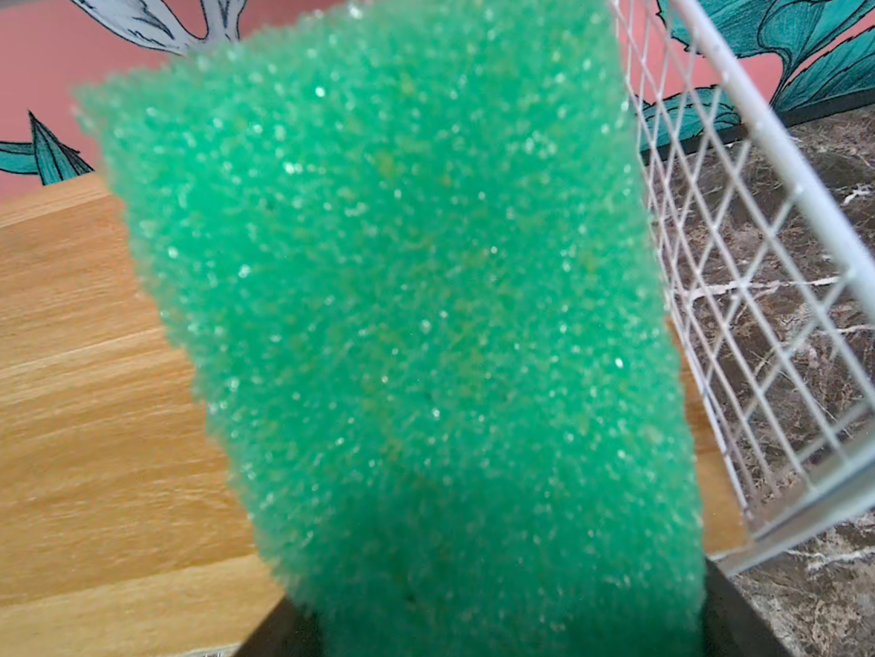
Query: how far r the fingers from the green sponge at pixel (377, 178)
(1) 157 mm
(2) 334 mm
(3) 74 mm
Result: (3) 74 mm
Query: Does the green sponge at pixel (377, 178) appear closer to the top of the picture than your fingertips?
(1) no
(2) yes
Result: (2) yes
